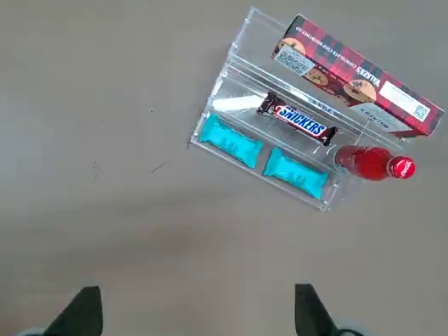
Would the bottle at (369, 163) get closer to the centre if the camera's view shifted right?

Yes.

Suppose you stand behind the camera facing the same way. Which shoulder, right or left, is the red plaid biscuit box at (307, 50) closer to?

Right.

To centre the red plaid biscuit box at (307, 50) in the frame, would a left or right pan of the camera help?

Right.

